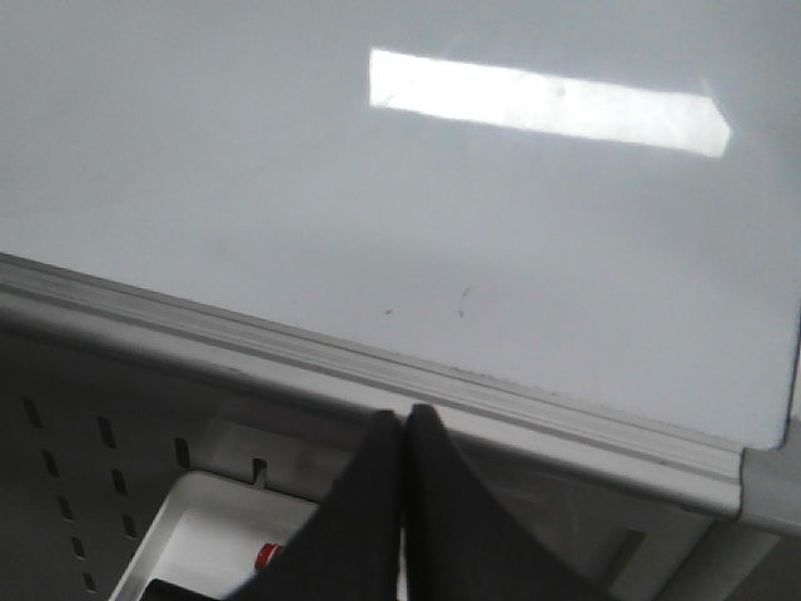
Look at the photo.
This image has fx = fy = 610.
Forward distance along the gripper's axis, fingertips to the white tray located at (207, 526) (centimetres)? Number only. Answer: 14.7
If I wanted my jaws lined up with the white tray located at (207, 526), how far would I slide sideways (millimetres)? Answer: left 96
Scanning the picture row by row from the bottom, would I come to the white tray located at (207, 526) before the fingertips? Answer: yes
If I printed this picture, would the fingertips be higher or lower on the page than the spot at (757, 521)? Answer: higher
